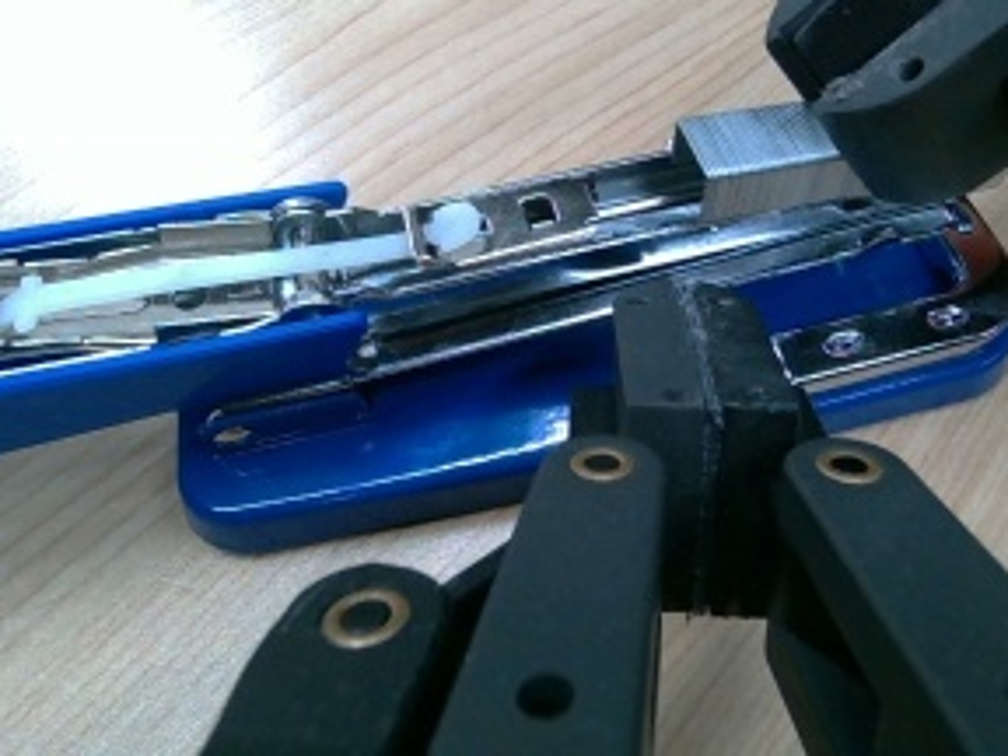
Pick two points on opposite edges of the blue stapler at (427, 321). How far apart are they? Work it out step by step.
Actual span ≈ 4.3 cm
Edges: (409, 206), (459, 510)
Apparent span = √((459 − 409)² + (510 − 206)²) = 308 px
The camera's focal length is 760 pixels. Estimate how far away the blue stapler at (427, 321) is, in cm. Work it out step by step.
Distance from the camera = focal length × actual span ÷ apparent span = 760 × 4.3 ÷ 308 = 10.6 cm
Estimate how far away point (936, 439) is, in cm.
12.4
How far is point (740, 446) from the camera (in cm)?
6.5
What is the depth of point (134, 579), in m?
0.11
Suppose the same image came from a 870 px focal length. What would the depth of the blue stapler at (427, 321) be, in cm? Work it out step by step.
Distance from the camera = focal length × actual span ÷ apparent span = 870 × 4.3 ÷ 308 = 12.1 cm
